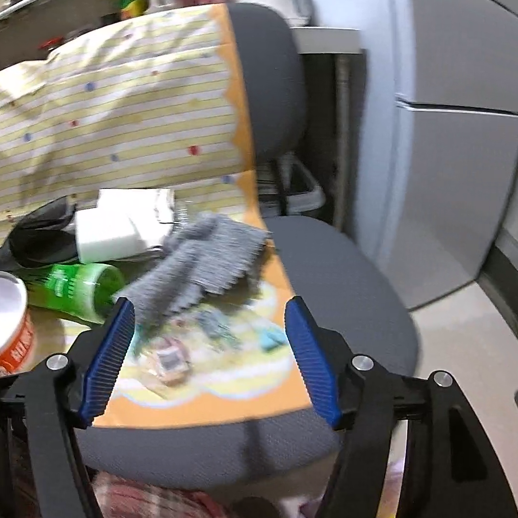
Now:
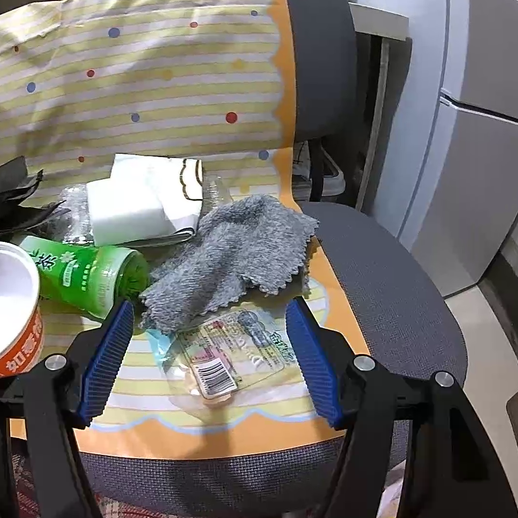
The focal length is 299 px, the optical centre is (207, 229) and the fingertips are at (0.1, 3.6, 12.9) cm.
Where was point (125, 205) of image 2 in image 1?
[106, 230]
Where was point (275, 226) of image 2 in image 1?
[222, 239]
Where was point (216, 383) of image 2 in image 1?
[172, 366]
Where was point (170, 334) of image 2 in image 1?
[138, 328]
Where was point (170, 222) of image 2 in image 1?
[143, 242]
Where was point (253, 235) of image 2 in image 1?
[206, 248]
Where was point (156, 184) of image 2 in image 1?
[132, 212]
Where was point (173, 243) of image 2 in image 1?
[146, 258]
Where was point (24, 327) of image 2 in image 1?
[17, 330]
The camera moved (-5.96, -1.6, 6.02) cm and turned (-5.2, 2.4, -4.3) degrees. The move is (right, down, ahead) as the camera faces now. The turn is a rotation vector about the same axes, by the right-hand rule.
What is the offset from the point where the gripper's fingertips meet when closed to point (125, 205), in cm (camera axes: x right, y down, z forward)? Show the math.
Same point in image 1: (106, 230)
Lens distortion: too large to triangulate
Depth ≈ 26.7 cm
Right of the camera ≈ -7.6 cm
Down from the camera ≈ -2.2 cm
From the fingertips = (right, down, depth) − fingertips = (-7.6, -2.2, 26.7) − (0.1, 3.6, 12.9) = (-7.7, -5.8, 13.8) cm
Between the fingers? no
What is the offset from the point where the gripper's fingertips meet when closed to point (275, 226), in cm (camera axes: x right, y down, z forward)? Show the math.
Same point in image 1: (222, 239)
Lens distortion: small
With the camera's turn undone = (222, 239) rotated by (5.2, -2.4, 4.3) degrees = (210, 212)
Disparity in x = 210 − 275 = -65 px
Pixels from centre = 210 − 207 = 3 px
Depth = (focal length × move right − pixels from centre × move ahead) ÷ disparity = (299 × (-5.96) − 3 × 6.02) ÷ (-65) = (-1782.04 − 18.06) ÷ (-65) = -1800.1 ÷ (-65) = 27.7 cm
Right of the camera = (x − centre x) × depth ÷ focal length = (275 − 207) × 27.7 ÷ 299 = 6.3 cm
Down from the camera = (y − centre y) × depth ÷ focal length = (226 − 229) × 27.7 ÷ 299 = -0.3 cm
From the fingertips = (right, down, depth) − fingertips = (6.3, -0.3, 27.7) − (0.1, 3.6, 12.9) = (6.2, -3.9, 14.8) cm
Between the fingers? no
